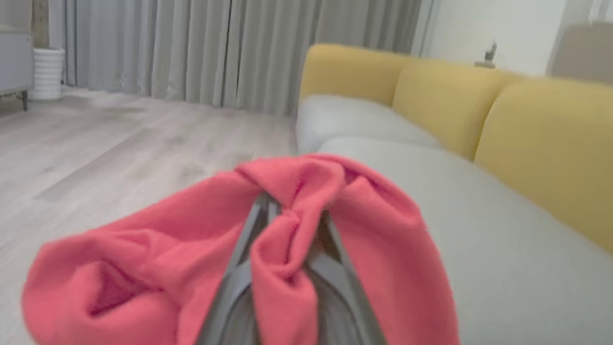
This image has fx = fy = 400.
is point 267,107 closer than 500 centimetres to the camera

Yes

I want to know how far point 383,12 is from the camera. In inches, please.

134.0 inches

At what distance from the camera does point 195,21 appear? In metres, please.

3.303 metres

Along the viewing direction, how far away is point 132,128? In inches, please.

95.3 inches

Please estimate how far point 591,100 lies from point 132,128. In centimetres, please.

226.6 centimetres

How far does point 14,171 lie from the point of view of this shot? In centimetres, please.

156.3 centimetres

